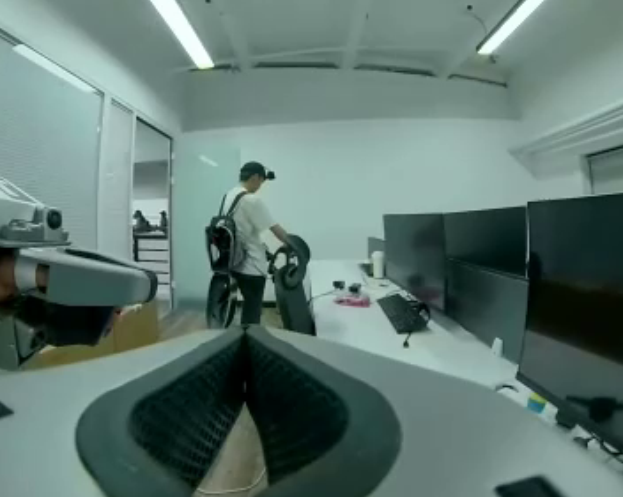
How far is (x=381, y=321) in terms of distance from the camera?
1.235 meters

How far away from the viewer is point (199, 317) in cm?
309.4

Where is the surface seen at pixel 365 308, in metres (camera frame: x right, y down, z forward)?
(0.280, 0.311, 1.420)

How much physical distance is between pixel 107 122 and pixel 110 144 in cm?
20.1

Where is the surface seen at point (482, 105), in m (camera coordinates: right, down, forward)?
(2.732, -2.023, 3.534)

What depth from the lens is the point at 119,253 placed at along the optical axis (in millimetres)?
2052

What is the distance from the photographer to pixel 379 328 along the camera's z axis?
115.3 centimetres

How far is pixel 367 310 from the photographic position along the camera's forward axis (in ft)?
4.571

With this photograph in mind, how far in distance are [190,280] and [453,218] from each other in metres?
3.038

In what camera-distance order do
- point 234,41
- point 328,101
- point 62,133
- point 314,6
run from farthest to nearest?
1. point 328,101
2. point 234,41
3. point 314,6
4. point 62,133

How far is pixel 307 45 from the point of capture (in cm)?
302.1

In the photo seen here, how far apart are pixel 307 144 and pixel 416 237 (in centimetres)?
263.9

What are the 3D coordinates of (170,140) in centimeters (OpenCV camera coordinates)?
(-183.3, -140.4, 297.1)

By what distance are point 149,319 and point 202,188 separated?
1.820 meters

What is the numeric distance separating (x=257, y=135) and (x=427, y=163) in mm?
2361

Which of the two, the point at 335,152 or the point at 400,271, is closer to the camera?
the point at 400,271

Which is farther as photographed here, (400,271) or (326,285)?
(326,285)

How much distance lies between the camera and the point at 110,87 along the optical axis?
1674 millimetres

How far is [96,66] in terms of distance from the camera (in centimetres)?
144.4

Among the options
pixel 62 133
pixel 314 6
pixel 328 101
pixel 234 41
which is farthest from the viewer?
pixel 328 101

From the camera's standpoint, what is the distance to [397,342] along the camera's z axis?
1.018 m

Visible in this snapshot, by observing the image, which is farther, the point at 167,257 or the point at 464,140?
the point at 464,140

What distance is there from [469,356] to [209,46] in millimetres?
4119
